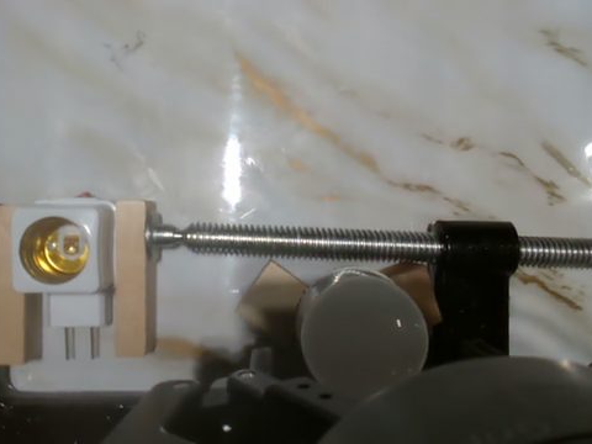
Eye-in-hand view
The camera depth at point (470, 162) is three hundred seven millimetres.
By my estimate, point (105, 332) is two hundred eighty-four millimetres from the camera.
The camera sees point (294, 249) at a depth of two hundred eighty-one millimetres.
Point (426, 106) lies at roughly three hundred five millimetres from the camera.
Point (78, 247) is at a depth of two hundred fifty-eight millimetres.
In this image, point (544, 102) is behind point (21, 264) by roughly seventy-two millimetres.
